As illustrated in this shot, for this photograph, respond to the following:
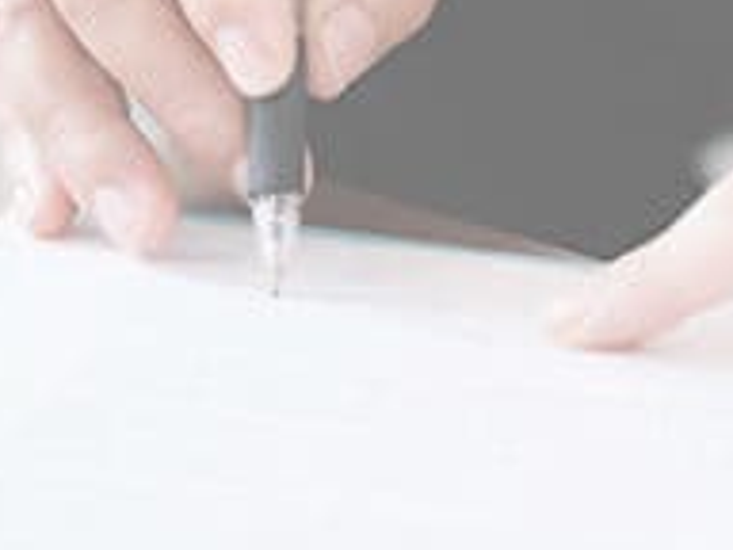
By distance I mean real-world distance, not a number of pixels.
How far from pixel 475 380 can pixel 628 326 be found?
44 millimetres

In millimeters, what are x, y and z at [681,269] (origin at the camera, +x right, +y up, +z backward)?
(77, 1, -609)

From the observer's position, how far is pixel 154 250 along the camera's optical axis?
0.67m

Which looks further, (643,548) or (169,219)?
(169,219)

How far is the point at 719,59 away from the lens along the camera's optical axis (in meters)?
1.17

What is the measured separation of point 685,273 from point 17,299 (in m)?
0.17

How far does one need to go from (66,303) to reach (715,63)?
60 centimetres

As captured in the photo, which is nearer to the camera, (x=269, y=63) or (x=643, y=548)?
(x=643, y=548)

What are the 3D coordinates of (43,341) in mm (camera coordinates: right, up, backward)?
(-76, -16, -613)

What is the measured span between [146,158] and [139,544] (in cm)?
18

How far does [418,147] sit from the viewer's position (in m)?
1.03

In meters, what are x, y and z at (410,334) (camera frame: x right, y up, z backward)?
(0.01, -0.01, -0.62)

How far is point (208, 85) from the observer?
2.25 ft

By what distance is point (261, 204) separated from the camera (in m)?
0.66

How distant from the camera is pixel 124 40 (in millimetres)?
681

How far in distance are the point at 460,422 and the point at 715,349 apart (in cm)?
9

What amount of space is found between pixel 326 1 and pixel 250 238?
7 centimetres

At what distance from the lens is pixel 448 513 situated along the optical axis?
0.53m

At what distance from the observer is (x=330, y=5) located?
2.27 feet

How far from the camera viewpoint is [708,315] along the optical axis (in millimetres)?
651
